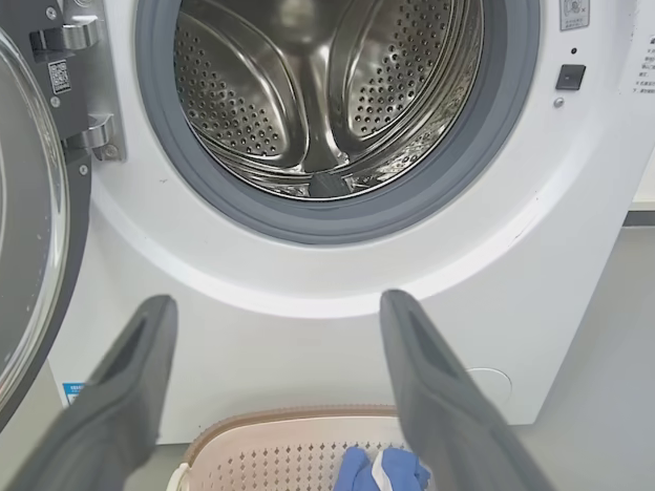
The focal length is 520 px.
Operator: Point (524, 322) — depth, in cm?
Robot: The camera is 59.7cm from point (524, 322).
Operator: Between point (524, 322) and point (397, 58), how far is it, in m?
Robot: About 0.463m, straight-line.
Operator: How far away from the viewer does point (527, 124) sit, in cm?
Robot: 49.4cm or so.
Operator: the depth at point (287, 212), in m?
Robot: That's 0.517m.
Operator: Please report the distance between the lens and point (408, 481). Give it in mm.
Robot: Looks like 486mm.
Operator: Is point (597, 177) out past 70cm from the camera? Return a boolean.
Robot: False
